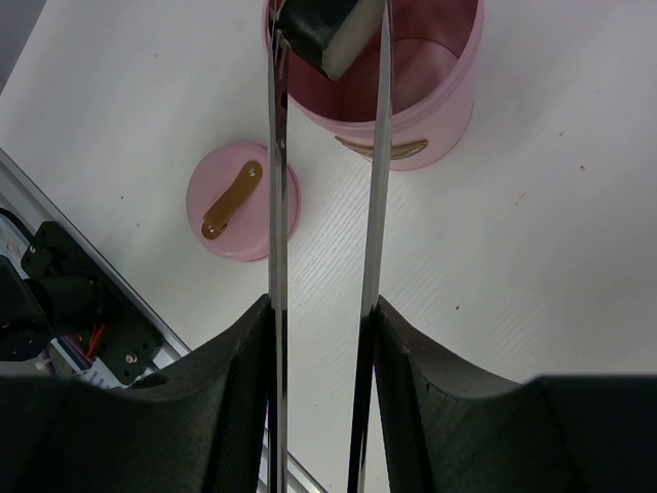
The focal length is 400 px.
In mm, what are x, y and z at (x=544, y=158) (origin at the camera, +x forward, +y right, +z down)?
(298, 163, -66)

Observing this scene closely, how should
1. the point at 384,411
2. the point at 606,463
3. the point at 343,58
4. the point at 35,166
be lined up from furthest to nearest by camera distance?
the point at 35,166 > the point at 343,58 > the point at 384,411 > the point at 606,463

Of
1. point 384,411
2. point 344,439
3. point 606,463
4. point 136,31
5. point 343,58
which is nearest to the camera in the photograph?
point 606,463

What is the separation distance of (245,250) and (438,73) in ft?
0.71

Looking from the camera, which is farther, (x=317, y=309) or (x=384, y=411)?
(x=317, y=309)

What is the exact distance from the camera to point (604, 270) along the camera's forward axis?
11.37 inches

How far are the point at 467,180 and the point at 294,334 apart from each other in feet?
0.66

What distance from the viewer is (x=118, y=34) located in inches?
16.37

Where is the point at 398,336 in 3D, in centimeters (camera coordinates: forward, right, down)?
(10.2, 1.8, 2.3)

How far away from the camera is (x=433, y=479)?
68 mm

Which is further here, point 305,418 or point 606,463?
point 305,418

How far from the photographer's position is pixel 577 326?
0.30 metres

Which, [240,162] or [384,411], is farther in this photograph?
[240,162]

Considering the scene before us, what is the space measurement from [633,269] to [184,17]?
0.45m

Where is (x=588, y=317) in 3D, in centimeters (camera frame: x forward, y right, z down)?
(29.3, 19.4, 5.2)

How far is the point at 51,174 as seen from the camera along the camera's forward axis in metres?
0.45

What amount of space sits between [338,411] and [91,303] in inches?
10.70

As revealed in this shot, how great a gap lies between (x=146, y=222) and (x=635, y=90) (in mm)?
434

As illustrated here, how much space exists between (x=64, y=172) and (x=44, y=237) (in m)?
0.08

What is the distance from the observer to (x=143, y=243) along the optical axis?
16.40 inches

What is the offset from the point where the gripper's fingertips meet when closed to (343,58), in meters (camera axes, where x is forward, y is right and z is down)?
(0.005, 0.008, -0.094)

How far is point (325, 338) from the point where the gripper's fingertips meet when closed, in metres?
0.22

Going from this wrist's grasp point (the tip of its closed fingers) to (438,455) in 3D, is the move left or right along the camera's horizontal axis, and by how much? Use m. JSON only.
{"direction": "right", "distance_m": 0.019}

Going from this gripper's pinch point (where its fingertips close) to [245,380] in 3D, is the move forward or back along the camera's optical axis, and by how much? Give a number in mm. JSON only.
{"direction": "back", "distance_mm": 57}

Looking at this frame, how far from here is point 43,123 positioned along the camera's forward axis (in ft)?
1.49

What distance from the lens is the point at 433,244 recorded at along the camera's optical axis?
1.070ft

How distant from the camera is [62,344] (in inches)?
18.01
